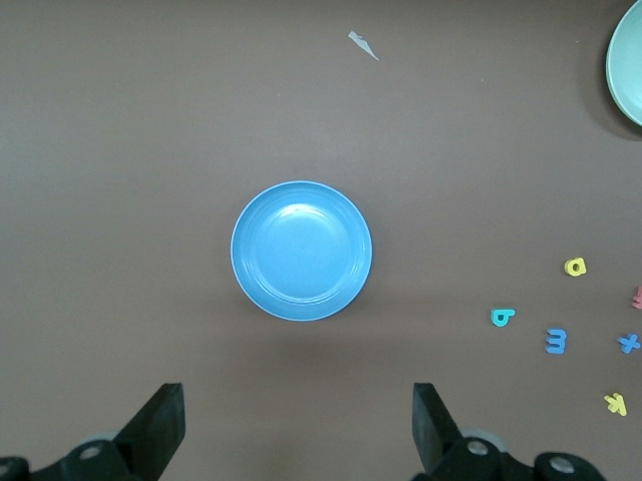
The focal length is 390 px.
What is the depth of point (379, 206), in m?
0.56
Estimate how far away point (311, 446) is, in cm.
59.6
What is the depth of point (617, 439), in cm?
58.4
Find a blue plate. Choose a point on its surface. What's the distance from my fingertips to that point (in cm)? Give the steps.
Where the fingertips would meet: pixel (299, 391), depth: about 16.4 cm
Blue plate: pixel (301, 252), depth: about 56.1 cm
Ahead = object depth - fingertip depth = 56.1 - 16.4 = 39.7 cm
Right of the fingertips: about -2.2 cm
Down from the fingertips: about -5.2 cm
Total distance = sqrt(ahead^2 + right^2 + down^2) = sqrt(39.7^2 + (-2.2)^2 + (-5.2)^2) = 40.1 cm
